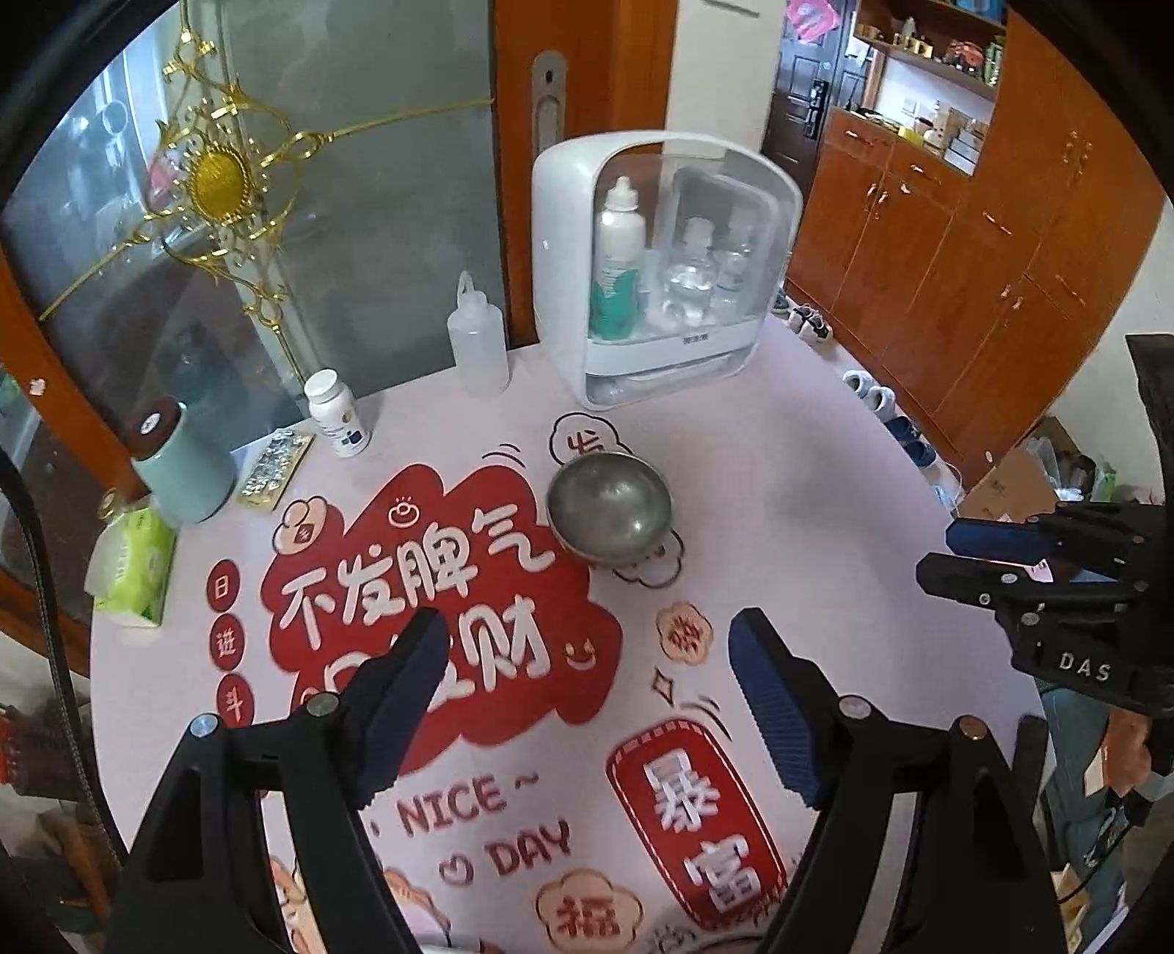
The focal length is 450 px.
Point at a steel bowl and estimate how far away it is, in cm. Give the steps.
Pixel: (609, 508)
Edges: (547, 508), (671, 508)
Apparent span = 671 - 547 = 124 px
True span ≈ 10.7 cm
Depth = focal length * true span / apparent span = 450 * 10.7 / 124 = 38.8 cm
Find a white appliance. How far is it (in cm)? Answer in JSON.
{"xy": [687, 177], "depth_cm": 35.0}
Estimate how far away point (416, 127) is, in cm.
31.7
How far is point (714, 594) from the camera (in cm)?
40.0
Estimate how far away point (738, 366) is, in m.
0.538
